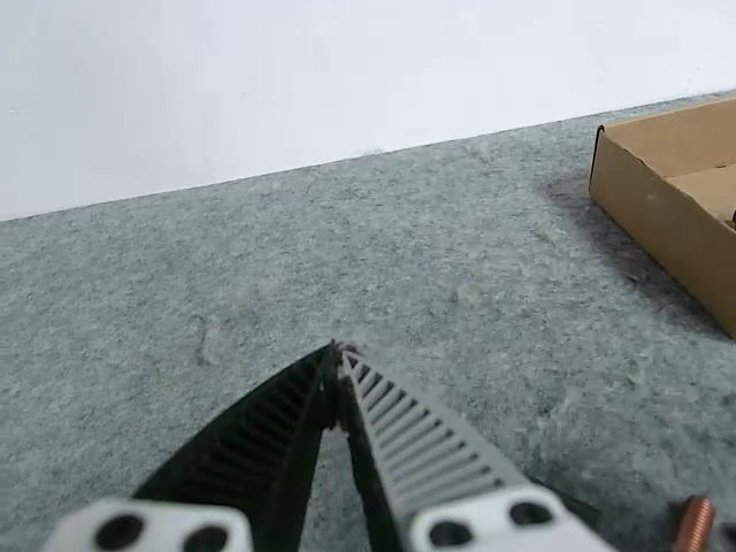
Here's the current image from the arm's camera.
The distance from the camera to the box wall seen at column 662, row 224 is 11 inches.
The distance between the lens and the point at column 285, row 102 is 17 inches.
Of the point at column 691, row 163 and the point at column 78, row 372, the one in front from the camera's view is the point at column 78, row 372.
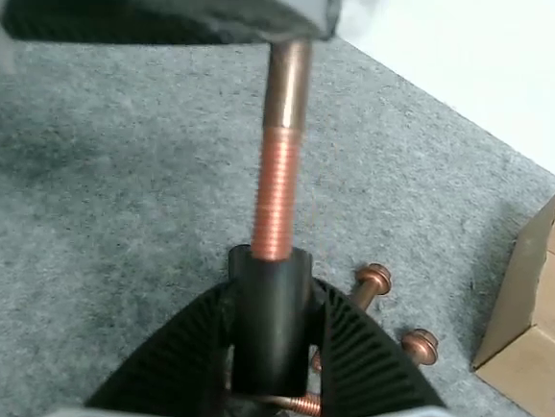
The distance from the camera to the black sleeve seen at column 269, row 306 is 4 inches.
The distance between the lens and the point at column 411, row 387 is 3 inches.
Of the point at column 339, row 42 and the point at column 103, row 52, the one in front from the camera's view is the point at column 103, row 52.
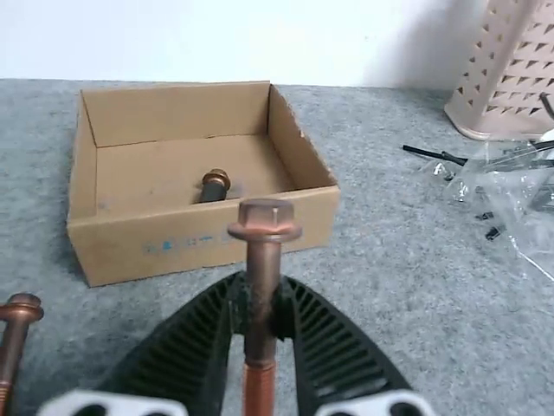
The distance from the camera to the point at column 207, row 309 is 4 inches.
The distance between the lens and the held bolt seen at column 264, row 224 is 4 inches.
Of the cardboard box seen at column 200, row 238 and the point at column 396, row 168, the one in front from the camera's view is the cardboard box seen at column 200, row 238.
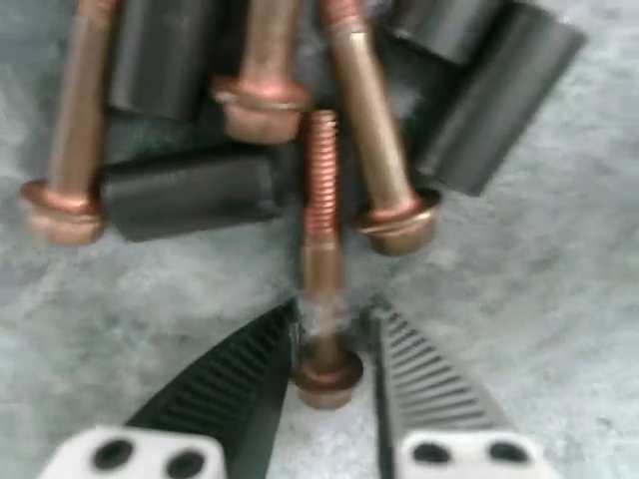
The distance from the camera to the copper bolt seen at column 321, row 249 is 4 inches.
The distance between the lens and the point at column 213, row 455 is 3 inches.
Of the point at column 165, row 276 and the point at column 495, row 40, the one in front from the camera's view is the point at column 495, row 40.
